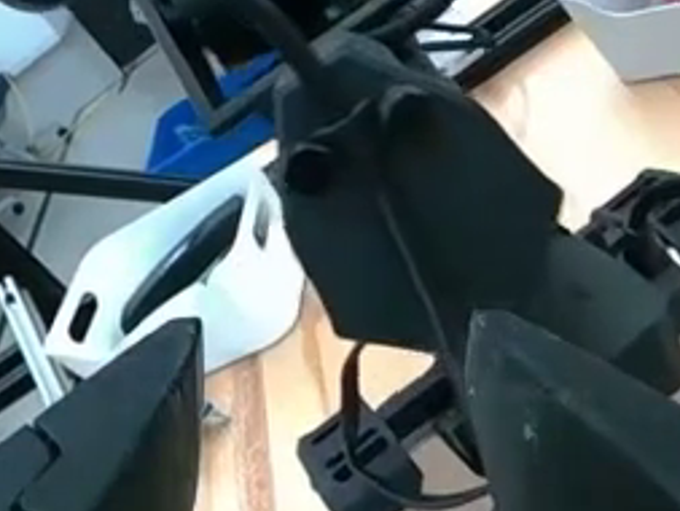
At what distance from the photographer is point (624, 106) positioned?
23.22 inches

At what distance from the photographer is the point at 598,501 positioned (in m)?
0.08

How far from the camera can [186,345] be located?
0.310 ft

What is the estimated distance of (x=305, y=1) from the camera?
0.850ft

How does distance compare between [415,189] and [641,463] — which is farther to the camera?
[415,189]

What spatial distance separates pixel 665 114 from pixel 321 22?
14.57 inches

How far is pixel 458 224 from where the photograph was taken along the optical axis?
0.701 ft

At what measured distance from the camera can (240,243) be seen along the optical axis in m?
0.60

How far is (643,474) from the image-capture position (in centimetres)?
7.1

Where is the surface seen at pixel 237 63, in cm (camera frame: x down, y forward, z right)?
(-5.8, 25.8, -3.1)

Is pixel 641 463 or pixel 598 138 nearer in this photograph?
pixel 641 463

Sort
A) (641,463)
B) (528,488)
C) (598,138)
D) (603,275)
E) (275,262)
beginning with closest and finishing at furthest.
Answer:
(641,463) < (528,488) < (603,275) < (598,138) < (275,262)

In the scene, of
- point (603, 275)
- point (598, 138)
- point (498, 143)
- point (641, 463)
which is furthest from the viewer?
point (598, 138)

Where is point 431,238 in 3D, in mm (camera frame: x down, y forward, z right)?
(-5, 215, 21)

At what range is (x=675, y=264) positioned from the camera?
0.844 feet

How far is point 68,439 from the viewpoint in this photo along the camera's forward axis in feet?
0.23

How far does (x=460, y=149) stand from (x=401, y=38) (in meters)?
0.05

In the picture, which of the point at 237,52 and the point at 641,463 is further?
the point at 237,52

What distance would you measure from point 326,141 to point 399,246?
31mm

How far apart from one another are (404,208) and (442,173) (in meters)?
0.01

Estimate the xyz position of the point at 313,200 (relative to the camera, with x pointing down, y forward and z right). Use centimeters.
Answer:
(-1.4, 21.1, -0.7)

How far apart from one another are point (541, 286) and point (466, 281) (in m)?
0.02

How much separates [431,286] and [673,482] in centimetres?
15.0
